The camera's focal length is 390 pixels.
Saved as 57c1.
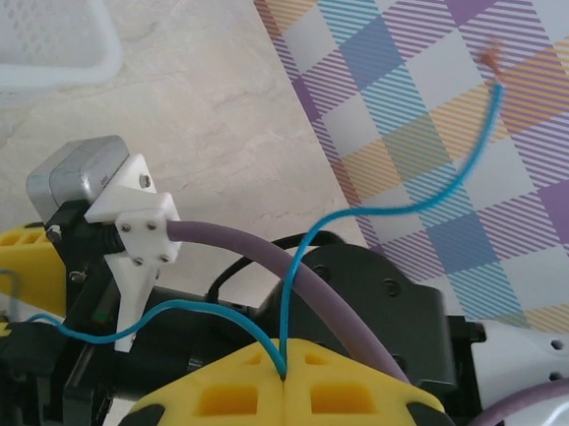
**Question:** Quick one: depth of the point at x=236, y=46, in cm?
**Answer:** 58.6 centimetres

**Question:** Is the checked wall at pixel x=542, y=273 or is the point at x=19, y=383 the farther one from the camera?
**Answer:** the checked wall at pixel x=542, y=273

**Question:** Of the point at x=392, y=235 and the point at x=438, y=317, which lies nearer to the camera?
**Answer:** the point at x=438, y=317

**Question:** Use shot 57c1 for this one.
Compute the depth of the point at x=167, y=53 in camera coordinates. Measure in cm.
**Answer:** 47.7 centimetres

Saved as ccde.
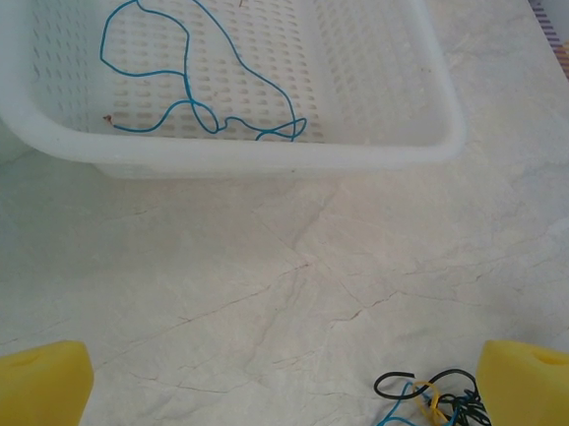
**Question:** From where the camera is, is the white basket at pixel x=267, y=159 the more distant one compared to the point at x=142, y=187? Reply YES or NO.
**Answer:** NO

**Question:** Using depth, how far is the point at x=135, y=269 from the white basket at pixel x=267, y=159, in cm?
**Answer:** 12.2 centimetres

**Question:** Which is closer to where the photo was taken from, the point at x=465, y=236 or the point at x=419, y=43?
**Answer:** the point at x=419, y=43

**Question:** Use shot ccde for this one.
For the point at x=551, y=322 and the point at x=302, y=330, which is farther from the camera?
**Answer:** the point at x=551, y=322

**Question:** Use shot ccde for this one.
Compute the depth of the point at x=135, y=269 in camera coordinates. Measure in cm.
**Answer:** 24.8 centimetres

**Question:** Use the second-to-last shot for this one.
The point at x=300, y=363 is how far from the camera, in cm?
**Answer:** 7.7 centimetres

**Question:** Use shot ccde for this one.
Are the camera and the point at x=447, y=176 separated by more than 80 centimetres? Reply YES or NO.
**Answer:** NO

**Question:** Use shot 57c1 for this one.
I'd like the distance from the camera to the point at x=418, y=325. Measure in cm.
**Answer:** 13.7 centimetres

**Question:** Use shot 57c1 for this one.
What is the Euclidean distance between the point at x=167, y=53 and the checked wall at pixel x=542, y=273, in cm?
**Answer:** 61.5 centimetres

